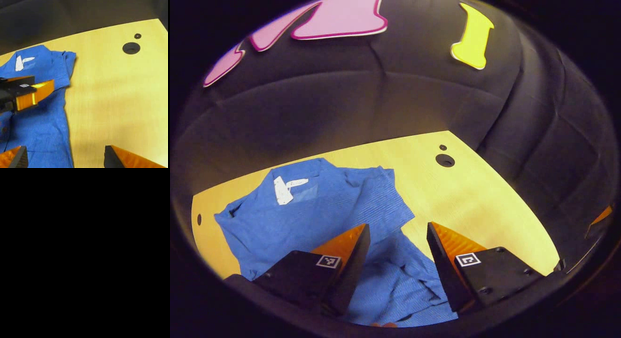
For the garment near (x=51, y=147) versus the surface at (x=97, y=10), the deeper object is the surface at (x=97, y=10).
For the surface at (x=92, y=86) versus the surface at (x=63, y=30), the deeper object is the surface at (x=63, y=30).
For the surface at (x=17, y=138) versus the surface at (x=98, y=56), the deeper object is the surface at (x=98, y=56).
The distance from the camera to the surface at (x=89, y=52) is 0.516 m.
